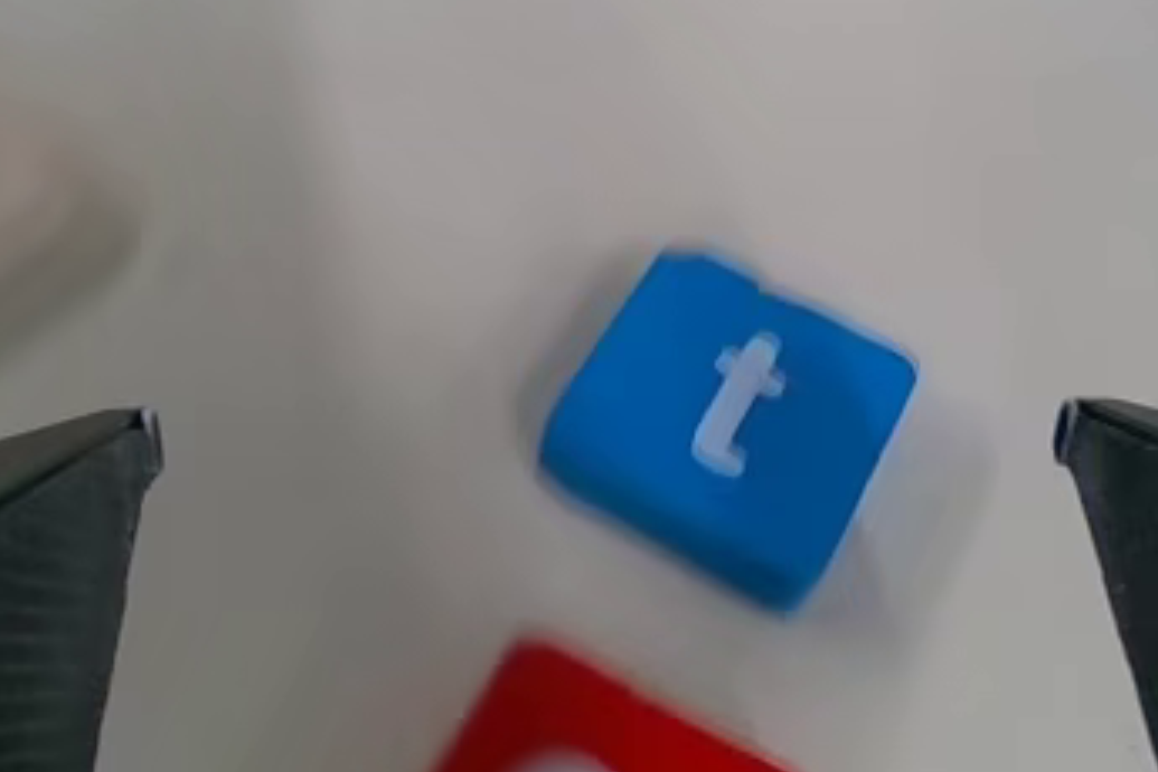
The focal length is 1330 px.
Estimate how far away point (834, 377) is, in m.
0.139
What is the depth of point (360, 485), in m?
0.131
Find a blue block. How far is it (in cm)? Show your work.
Pixel: (730, 411)
Endpoints: (593, 356), (862, 493)
Apparent size = sqrt((862 - 593)^2 + (493 - 356)^2) = 302 px
Physical size: about 3.1 cm
Distance from the camera = focal length * physical size / apparent size = 1330 * 3.1 / 302 = 13.7 cm
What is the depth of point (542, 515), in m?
0.131
